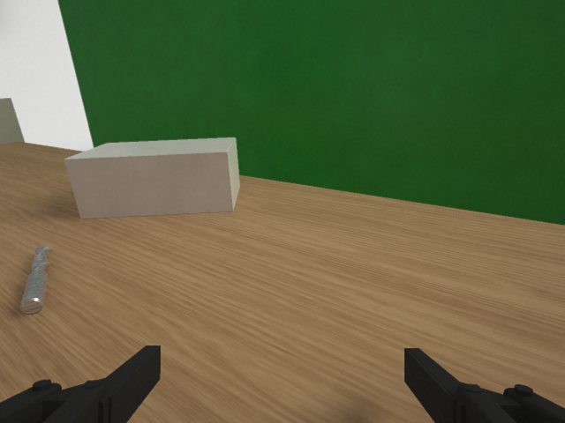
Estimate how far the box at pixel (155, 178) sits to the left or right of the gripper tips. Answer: Left 13.3 cm
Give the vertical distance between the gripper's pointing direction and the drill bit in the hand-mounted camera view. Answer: Up 1.6 cm
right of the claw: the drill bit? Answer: No
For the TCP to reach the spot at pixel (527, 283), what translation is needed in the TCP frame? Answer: Right 16.2 cm, up 1.7 cm, forward 8.4 cm
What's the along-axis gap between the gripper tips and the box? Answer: 20.9 cm
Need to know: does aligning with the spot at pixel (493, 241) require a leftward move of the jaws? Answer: No
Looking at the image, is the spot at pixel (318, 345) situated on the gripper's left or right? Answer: Right
